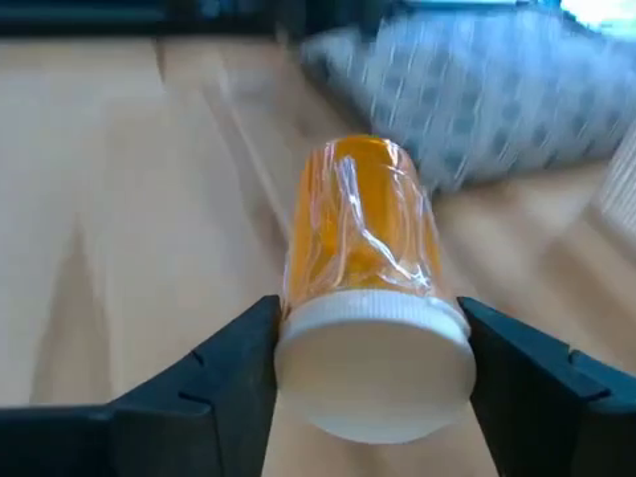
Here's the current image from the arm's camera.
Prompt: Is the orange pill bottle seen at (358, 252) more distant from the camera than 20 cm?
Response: no

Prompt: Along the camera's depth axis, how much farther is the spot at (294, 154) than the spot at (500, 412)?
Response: 22.3 cm, approximately.

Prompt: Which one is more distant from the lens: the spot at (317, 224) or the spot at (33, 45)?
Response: The spot at (33, 45) is the farther one.

